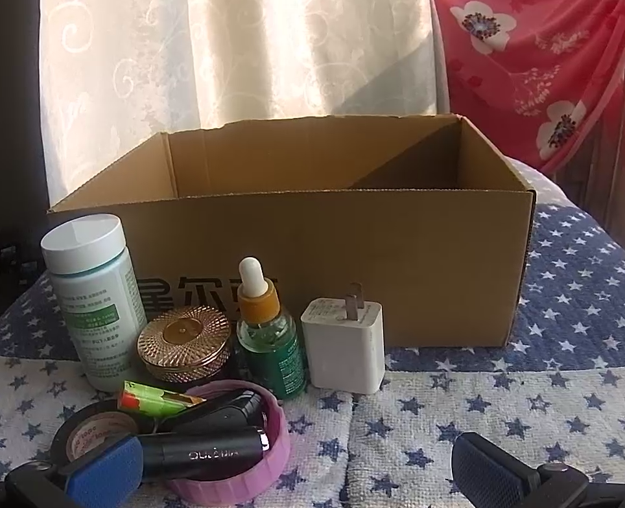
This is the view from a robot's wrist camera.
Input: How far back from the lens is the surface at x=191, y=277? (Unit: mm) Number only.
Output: 260
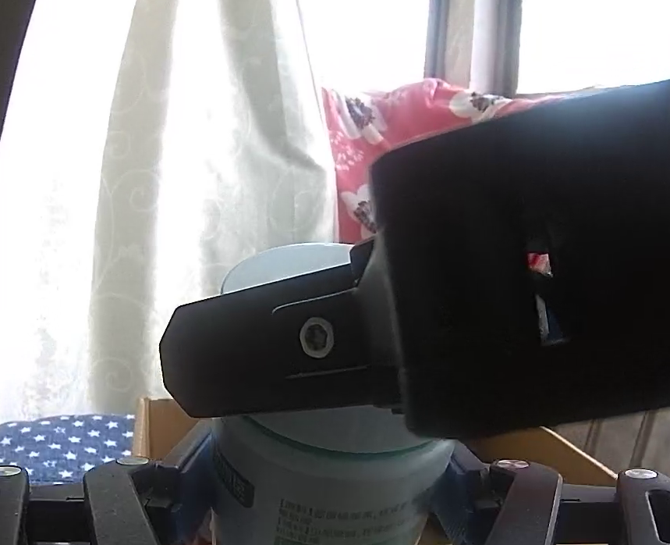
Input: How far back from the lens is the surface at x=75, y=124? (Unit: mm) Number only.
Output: 622
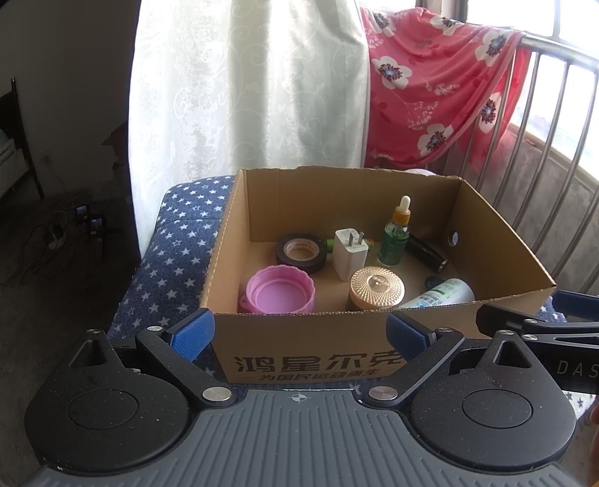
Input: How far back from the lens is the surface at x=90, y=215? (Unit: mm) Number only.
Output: 1036
